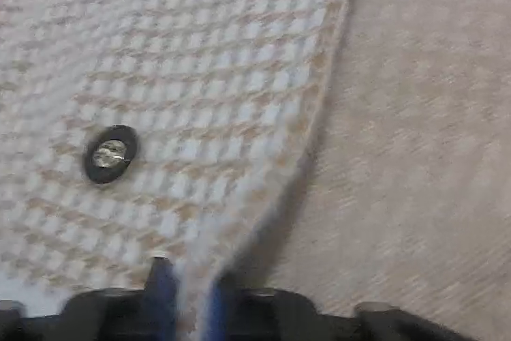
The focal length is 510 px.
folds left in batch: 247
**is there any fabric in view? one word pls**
Yes

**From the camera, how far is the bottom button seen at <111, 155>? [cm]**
19.0 cm

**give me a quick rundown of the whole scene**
A close-up of textured cloth in white and tan, with a folded edge running down the middle and a plainer beige area on the right. A small round fastener with a dark rim and shiny center sits on the left part. Dark gripper parts with some blue show along the bottom edge.

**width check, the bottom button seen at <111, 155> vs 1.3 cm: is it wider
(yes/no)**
yes

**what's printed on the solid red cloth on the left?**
The cloth on the left isn't solid red, it's white and tan with a grid-like pattern.

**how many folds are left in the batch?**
247 folds left

